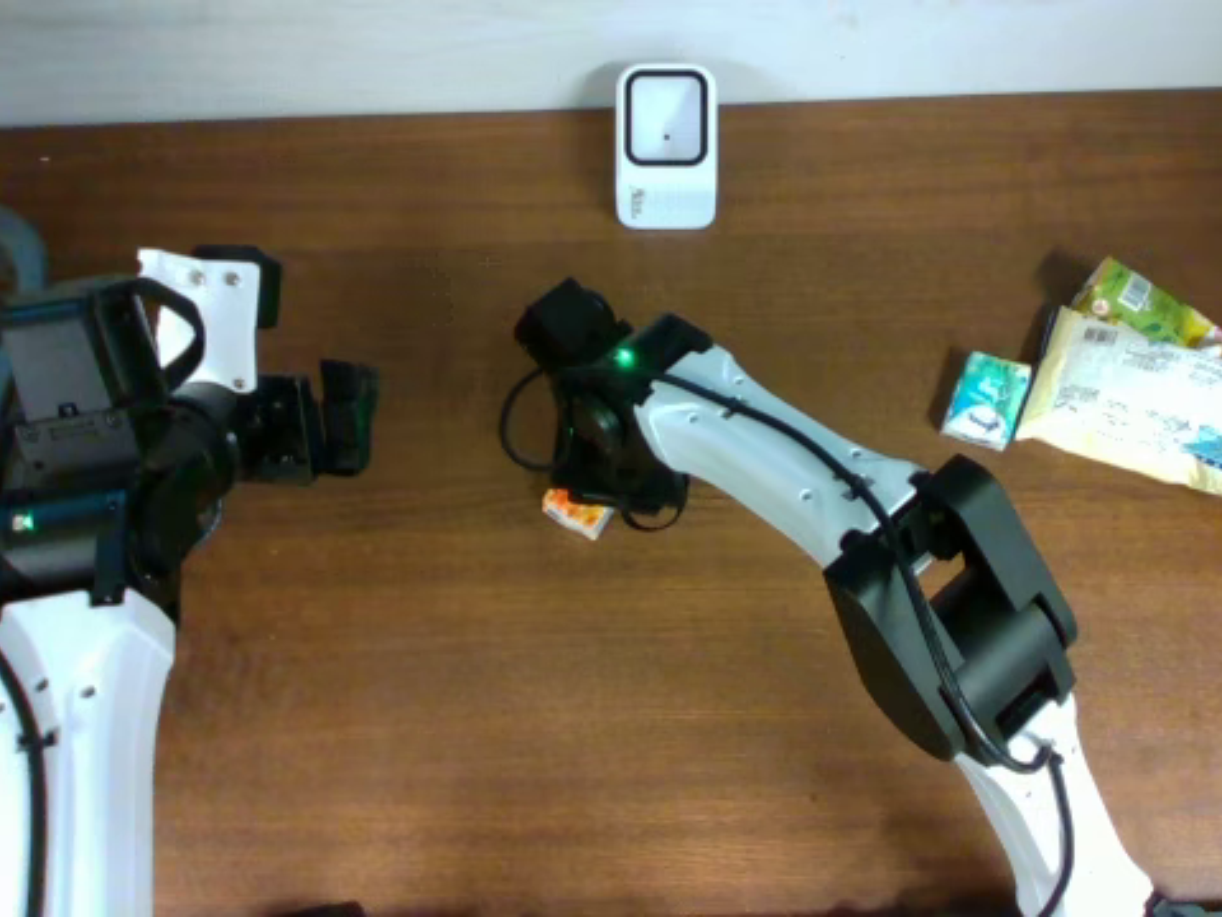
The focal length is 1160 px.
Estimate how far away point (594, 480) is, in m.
0.841
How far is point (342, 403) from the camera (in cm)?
65.2
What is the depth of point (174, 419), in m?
0.586
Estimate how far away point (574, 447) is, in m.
0.847
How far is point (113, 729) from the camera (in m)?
0.445
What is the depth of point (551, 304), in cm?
74.5
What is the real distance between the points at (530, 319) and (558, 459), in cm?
12.1
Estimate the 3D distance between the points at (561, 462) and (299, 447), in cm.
23.6
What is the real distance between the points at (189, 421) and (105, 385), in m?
0.075
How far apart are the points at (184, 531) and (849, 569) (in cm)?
29.7
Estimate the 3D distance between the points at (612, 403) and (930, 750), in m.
0.262
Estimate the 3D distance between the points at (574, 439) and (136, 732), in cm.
43.1
